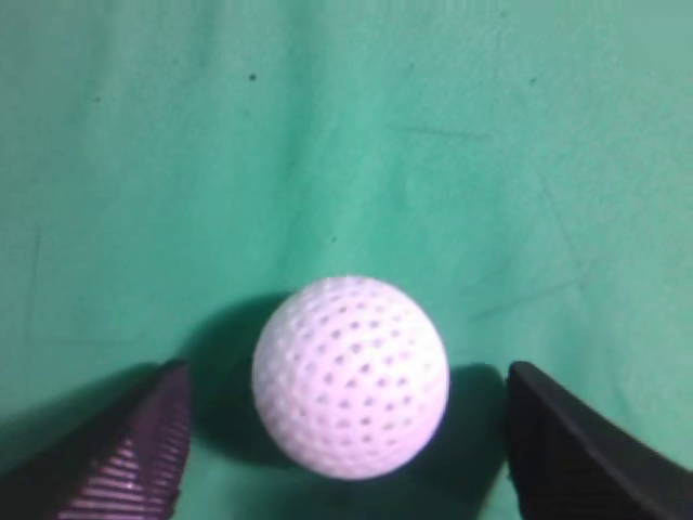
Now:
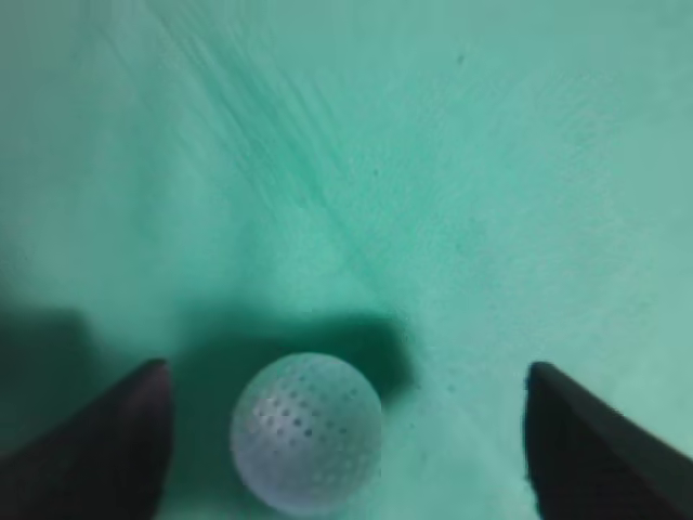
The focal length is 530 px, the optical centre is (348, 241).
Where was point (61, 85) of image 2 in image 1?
out of view
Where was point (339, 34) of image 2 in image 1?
out of view
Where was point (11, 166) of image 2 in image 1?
out of view
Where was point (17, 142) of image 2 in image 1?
out of view
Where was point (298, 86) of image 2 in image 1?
out of view
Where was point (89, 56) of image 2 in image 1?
out of view
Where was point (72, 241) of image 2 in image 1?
out of view
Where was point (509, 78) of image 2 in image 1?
out of view
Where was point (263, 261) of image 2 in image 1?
out of view
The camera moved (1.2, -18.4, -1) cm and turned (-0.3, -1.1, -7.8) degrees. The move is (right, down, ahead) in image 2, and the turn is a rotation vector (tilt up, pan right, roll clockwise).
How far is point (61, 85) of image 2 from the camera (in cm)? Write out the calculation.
Same point in image 1: out of view, so can't triangulate
Depth by eye ≈ 20.1 cm
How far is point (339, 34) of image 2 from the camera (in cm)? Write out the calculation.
Same point in image 1: out of view, so can't triangulate
Depth by eye ≈ 19.7 cm
